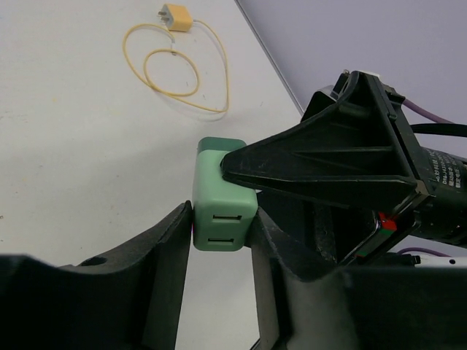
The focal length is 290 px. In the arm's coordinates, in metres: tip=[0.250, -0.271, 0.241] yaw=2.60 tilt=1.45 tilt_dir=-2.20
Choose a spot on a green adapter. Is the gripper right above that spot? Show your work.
Green adapter: pixel (224, 205)
Going straight down, the gripper lands at: (221, 210)
Error right in the picture ≈ -0.013 m
Error up in the picture ≈ -0.009 m
Picture right, in the arm's axes = (cos(yaw), sin(yaw)) = (cos(2.60), sin(2.60)) = (-0.857, 0.516)
Picture up, in the arm's axes = (-sin(yaw), cos(yaw)) = (-0.516, -0.857)
Move = error right · picture right + error up · picture up = -0.013 · (-0.857, 0.516) + (-0.009) · (-0.516, -0.857) = (0.016, 0.001) m
Target = tip + move = (0.250, -0.271) + (0.016, 0.001) = (0.266, -0.270) m
Length of the move = √(0.016² + 0.001²) = 0.016 m
Lined up (within 0.02 m)? 0.016 < 0.02, so yes
